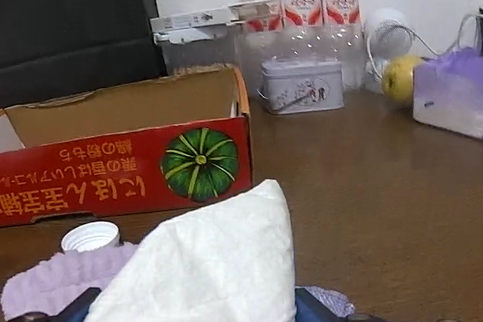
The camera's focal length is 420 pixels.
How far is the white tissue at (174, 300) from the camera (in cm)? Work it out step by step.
True size ≈ 6.1 cm
Endpoints: (91, 304), (295, 296)
Size in the image = √((295 - 91)² + (304 - 296)²) = 204 px
Distance = focal length × true size / size in the image = 420 × 6.1 / 204 = 12.6 cm
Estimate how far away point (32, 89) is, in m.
0.56
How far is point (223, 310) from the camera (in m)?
0.12
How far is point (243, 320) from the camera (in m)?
0.11
